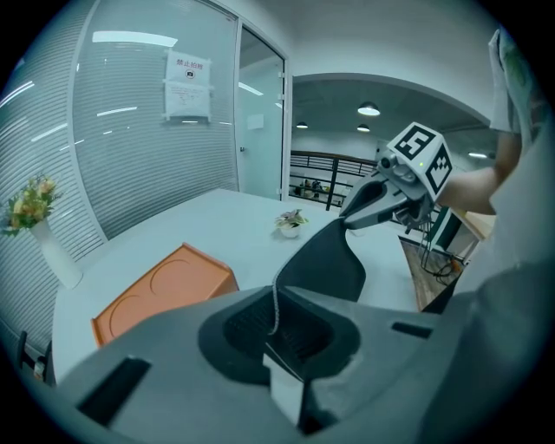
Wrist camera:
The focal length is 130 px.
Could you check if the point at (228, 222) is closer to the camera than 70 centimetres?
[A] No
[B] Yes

[B] Yes

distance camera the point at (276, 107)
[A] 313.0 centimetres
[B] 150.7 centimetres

[B] 150.7 centimetres

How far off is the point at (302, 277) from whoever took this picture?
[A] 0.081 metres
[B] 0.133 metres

[B] 0.133 metres

